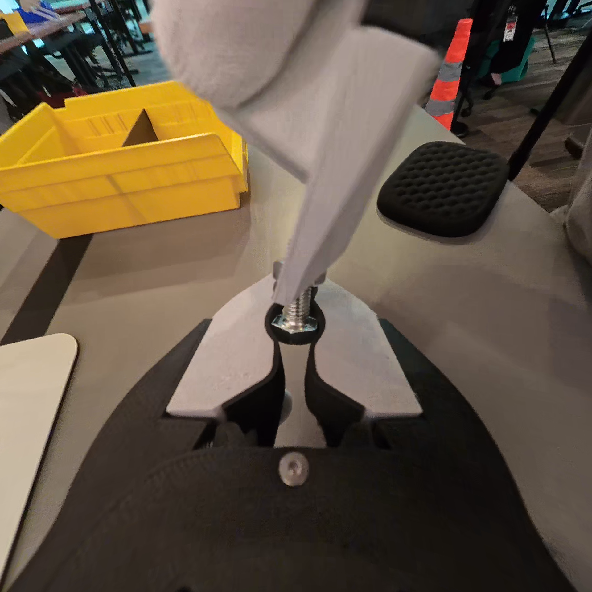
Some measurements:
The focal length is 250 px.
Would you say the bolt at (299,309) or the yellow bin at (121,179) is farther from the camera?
The yellow bin is farther.
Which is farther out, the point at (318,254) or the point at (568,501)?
It's the point at (568,501).
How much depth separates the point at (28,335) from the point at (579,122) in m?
1.476 metres, approximately.
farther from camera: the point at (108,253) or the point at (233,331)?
That's the point at (108,253).
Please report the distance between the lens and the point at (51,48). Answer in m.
2.123 metres or so.
